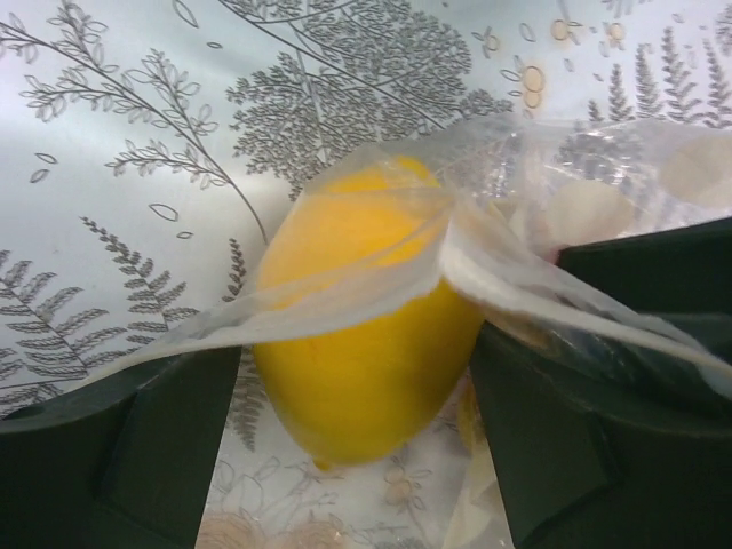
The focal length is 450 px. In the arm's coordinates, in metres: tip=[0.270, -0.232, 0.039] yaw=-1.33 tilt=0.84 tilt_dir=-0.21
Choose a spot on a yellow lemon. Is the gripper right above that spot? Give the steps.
Yellow lemon: pixel (355, 391)
Going straight down, the gripper lands at: (352, 332)
Offset right in the picture ≈ -0.011 m
Offset up in the picture ≈ -0.009 m
Picture right, in the arm's axes = (cos(yaw), sin(yaw)) = (cos(-1.33), sin(-1.33)) = (0.238, -0.971)
Picture up, in the arm's axes = (-sin(yaw), cos(yaw)) = (0.971, 0.238)
Move = offset right × picture right + offset up × picture up = -0.011 × (0.238, -0.971) + (-0.009) × (0.971, 0.238) = (-0.011, 0.009) m
Goal = tip + move = (0.270, -0.232) + (-0.011, 0.009) = (0.259, -0.223) m
Distance to move = √((-0.011)² + 0.009²) = 0.014 m
Lined up (within 0.02 m)? 0.014 < 0.02, so yes
